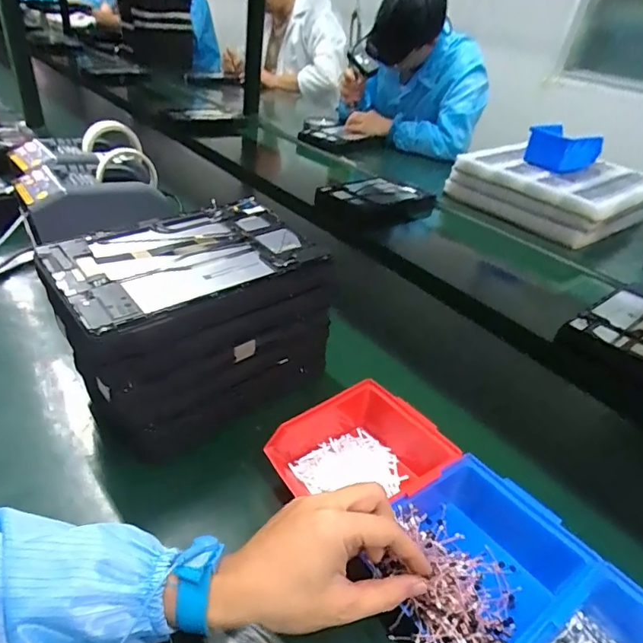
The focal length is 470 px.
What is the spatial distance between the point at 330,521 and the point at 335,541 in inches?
0.48

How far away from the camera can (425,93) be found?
1416 millimetres

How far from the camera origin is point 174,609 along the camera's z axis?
26.8 cm

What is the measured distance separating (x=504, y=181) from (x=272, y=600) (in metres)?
1.01

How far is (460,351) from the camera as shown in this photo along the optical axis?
37.79 inches

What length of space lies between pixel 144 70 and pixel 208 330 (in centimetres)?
230.3

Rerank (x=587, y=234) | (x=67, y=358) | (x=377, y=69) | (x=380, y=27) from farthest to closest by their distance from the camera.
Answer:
(x=377, y=69), (x=380, y=27), (x=587, y=234), (x=67, y=358)

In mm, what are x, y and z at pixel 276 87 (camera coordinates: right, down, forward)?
(-189, -932, 1983)

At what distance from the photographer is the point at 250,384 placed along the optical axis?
1.593 ft

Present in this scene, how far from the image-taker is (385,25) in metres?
1.24

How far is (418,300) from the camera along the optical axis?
0.92m

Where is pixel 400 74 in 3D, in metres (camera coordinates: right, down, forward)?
(0.216, -0.689, 1.432)

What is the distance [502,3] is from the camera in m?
1.57

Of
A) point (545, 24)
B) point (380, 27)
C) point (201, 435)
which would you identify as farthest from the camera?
point (545, 24)

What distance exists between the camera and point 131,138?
76.2 centimetres

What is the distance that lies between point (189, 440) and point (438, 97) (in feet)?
4.20

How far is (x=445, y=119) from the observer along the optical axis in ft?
4.51

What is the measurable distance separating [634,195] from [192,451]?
1.01 metres

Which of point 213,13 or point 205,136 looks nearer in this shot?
point 205,136

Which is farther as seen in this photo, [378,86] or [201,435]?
[378,86]

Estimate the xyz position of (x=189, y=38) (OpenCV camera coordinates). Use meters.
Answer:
(-0.550, -1.149, 2.005)

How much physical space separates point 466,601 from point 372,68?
1.37 m

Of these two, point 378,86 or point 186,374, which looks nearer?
point 186,374
